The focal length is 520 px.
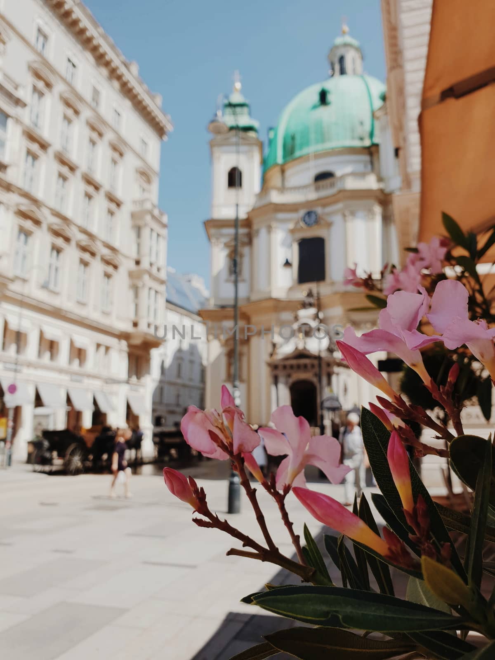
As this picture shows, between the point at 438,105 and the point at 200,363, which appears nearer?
the point at 438,105

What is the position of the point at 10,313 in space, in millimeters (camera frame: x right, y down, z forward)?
(-10835, -744, 23734)

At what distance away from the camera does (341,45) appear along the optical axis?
4700 cm

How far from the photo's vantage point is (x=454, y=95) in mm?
3318

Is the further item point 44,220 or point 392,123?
point 44,220

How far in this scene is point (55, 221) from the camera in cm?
2748

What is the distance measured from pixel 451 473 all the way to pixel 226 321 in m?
28.4

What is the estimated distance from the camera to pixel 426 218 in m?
5.36

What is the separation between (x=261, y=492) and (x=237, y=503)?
142 inches

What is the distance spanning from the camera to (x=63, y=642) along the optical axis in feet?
11.3

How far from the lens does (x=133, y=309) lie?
33.5 m

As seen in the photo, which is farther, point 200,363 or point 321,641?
point 200,363

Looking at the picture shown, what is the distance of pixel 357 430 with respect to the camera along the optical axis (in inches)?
431

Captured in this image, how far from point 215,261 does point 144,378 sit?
9.45 m

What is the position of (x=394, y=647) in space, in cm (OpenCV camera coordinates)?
(25, 54, 88)

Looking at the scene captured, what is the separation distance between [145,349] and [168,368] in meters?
11.8

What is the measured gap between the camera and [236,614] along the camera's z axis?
3.98 meters

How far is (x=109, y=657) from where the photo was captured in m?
3.20

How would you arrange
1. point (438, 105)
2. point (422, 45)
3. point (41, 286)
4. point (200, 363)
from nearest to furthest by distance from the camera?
point (438, 105) → point (422, 45) → point (41, 286) → point (200, 363)

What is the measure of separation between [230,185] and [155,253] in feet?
28.5

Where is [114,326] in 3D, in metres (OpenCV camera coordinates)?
(-8.08, -0.19, 31.69)

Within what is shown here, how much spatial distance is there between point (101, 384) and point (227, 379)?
26.3 feet

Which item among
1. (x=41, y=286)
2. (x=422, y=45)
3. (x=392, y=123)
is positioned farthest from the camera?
(x=41, y=286)
